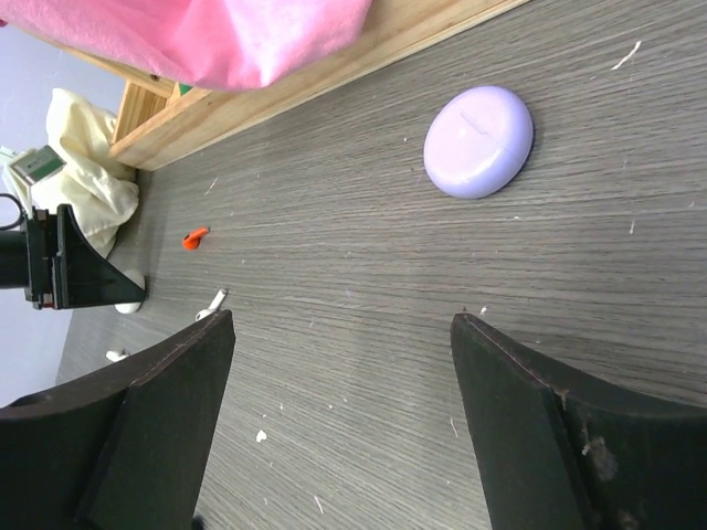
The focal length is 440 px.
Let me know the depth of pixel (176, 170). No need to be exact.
Pixel (176, 170) has a depth from the camera of 49 cm.
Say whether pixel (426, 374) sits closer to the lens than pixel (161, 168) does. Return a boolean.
True
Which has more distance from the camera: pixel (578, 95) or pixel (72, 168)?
Between pixel (72, 168) and pixel (578, 95), the greater distance from the camera belongs to pixel (72, 168).
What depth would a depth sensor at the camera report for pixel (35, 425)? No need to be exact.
The distance from the camera to pixel (35, 425) comes out to 6 cm.
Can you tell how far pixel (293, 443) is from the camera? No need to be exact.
From the lens, pixel (293, 443) is about 25 cm away.
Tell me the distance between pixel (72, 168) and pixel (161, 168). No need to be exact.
Pixel (72, 168) and pixel (161, 168) are 10 cm apart.
